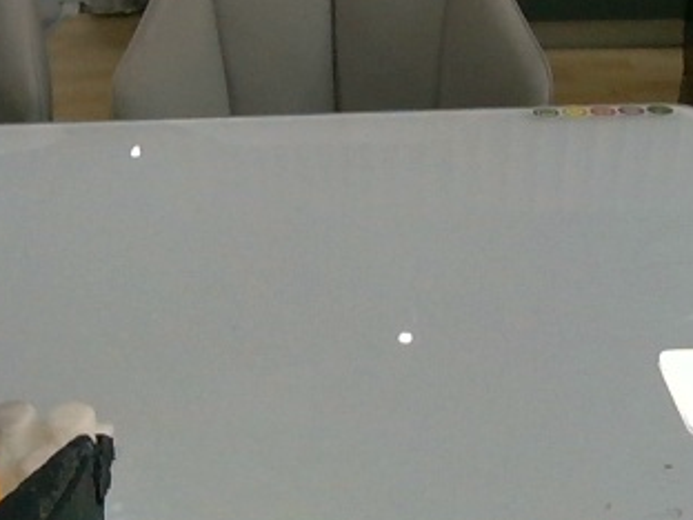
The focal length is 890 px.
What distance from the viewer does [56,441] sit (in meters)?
0.451

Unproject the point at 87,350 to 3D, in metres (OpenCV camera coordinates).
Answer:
(-0.163, 0.057, 0.560)

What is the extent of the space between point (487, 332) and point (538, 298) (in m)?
0.054

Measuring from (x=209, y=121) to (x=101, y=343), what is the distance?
0.359 metres

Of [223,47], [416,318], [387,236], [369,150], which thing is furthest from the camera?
[223,47]

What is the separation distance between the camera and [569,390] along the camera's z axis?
51.5 cm

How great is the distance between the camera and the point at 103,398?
518 millimetres

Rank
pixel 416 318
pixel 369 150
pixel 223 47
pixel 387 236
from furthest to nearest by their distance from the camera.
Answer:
pixel 223 47 → pixel 369 150 → pixel 387 236 → pixel 416 318

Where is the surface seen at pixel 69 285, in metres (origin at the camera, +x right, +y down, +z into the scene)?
(-0.194, 0.018, 0.626)

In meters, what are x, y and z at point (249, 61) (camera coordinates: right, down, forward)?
(-0.106, -0.218, 0.969)

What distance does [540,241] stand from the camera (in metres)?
0.664

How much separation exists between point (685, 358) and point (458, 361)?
138 millimetres

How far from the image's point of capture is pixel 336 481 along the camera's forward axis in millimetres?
457

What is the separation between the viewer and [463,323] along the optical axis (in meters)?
0.575

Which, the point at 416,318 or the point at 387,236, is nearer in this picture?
the point at 416,318

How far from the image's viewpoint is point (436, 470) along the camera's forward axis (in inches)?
18.19

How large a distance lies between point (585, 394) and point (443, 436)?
92 mm

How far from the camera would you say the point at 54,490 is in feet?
0.287

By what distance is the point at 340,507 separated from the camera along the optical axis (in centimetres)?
44.3

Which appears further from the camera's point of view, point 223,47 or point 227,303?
point 223,47

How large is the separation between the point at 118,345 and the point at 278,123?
1.186ft

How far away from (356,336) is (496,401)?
10.3cm

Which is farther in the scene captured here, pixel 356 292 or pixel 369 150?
pixel 369 150
